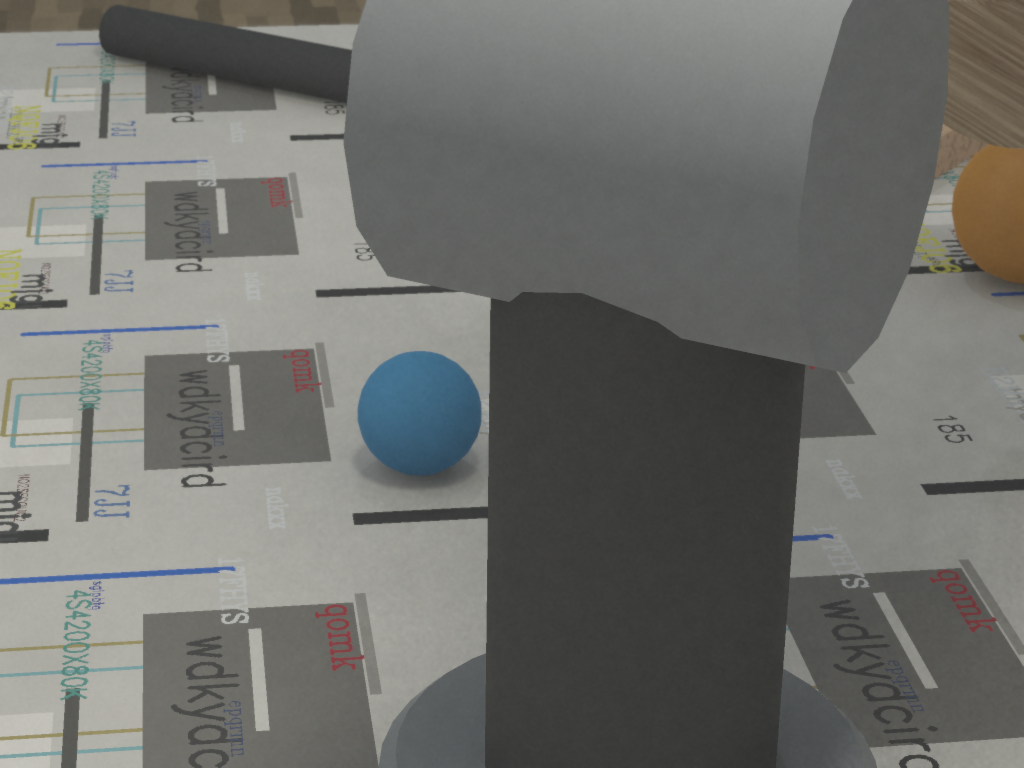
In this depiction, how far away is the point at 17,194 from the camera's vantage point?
99.0cm

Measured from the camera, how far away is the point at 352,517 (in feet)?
2.41

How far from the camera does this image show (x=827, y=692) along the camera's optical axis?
2.118 feet

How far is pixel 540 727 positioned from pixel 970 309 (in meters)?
0.42

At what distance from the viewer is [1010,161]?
0.89 meters

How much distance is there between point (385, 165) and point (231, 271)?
0.45 meters

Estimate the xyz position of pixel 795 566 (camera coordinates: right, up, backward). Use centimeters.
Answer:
(8.5, -5.5, -70.9)

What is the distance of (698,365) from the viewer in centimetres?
47.8

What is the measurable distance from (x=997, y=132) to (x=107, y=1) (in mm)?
3997

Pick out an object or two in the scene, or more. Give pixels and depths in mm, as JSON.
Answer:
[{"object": "ball", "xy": [419, 413], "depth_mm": 736}]

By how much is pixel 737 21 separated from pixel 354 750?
25.4cm

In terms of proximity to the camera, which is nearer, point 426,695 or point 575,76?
point 575,76

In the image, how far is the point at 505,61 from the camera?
456 mm

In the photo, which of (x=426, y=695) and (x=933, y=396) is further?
(x=933, y=396)

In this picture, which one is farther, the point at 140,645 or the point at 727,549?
the point at 140,645

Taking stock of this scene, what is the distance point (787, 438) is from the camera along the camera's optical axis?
0.50 m

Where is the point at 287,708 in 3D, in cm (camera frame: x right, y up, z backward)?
(-6.0, -8.7, -63.4)

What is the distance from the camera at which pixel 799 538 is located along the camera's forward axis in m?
0.73
